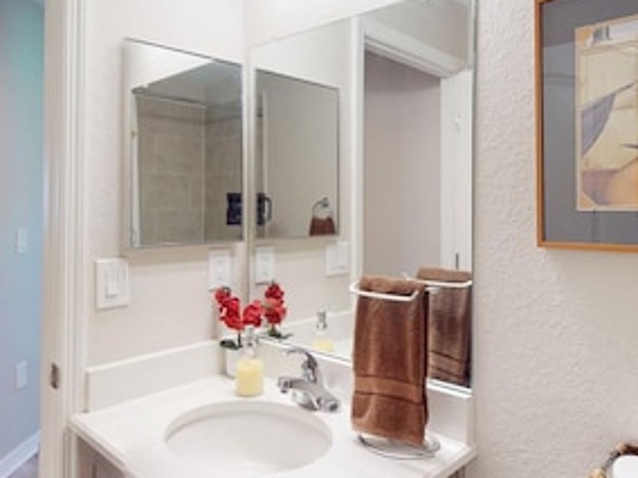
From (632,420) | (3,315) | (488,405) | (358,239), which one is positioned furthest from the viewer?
(3,315)

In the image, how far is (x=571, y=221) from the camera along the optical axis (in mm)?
1014

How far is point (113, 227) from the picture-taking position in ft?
4.66

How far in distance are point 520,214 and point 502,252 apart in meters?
0.09

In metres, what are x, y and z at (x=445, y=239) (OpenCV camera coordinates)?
(0.30, 0.00, 1.23)

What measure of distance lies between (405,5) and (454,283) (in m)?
0.69

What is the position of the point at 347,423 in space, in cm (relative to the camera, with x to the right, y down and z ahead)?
(7, 44, 132)

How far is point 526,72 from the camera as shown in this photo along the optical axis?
1067 mm

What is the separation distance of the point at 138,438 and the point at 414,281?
0.73m

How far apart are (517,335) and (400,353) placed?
0.83ft

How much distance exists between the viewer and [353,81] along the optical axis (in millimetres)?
1411

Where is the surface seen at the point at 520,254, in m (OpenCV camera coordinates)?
(0.43, 0.03, 1.10)

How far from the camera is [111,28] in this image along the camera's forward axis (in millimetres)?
1370

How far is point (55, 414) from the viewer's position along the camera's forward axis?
4.54 ft

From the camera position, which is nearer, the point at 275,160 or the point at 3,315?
the point at 275,160

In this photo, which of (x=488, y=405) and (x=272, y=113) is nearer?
(x=488, y=405)

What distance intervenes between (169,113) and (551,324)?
113 centimetres

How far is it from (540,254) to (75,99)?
116cm

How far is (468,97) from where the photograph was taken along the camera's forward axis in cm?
115

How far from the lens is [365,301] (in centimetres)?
127

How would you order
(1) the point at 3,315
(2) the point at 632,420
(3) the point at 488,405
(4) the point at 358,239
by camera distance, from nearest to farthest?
(2) the point at 632,420, (3) the point at 488,405, (4) the point at 358,239, (1) the point at 3,315

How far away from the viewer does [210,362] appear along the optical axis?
1.63 m
